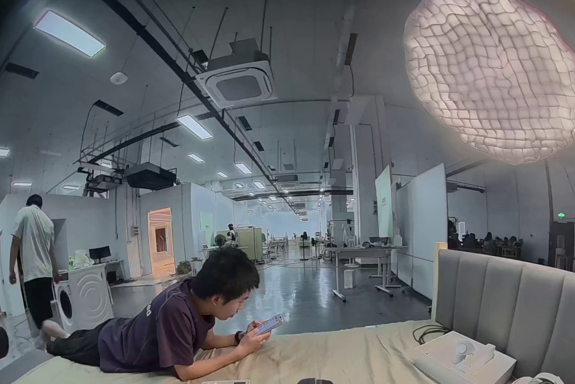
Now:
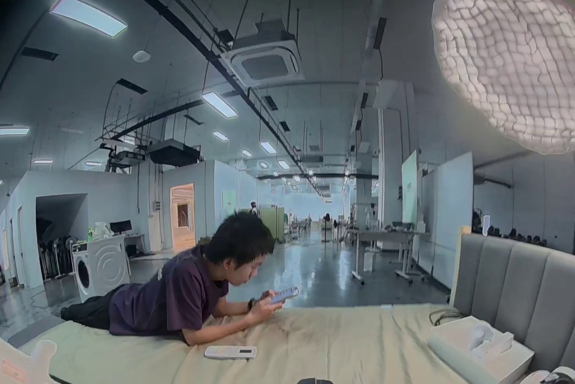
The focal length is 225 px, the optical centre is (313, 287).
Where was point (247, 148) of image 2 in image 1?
[222, 169]
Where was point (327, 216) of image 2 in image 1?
[304, 235]
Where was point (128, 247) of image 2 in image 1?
[108, 274]
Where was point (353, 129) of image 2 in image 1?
[326, 146]
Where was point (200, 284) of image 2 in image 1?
[189, 320]
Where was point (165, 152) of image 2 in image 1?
[141, 175]
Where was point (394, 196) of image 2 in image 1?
[370, 210]
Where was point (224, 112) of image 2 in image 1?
[199, 134]
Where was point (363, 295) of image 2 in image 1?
[346, 313]
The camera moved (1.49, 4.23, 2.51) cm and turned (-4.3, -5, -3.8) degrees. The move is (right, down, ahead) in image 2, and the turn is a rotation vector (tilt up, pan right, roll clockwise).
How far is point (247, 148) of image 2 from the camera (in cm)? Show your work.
Same point in image 1: (222, 169)
Lens distortion: too large to triangulate
Estimated depth ≈ 632.3 cm
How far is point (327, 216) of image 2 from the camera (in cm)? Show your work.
Same point in image 1: (304, 235)
Lens distortion: small
Without the rotation = (304, 235) rotated by (4.3, 5, 3.8) degrees = (328, 217)
Shift in x = 328 − 327 = 1 px, too small to triangulate
Estimated depth ≈ 630.7 cm
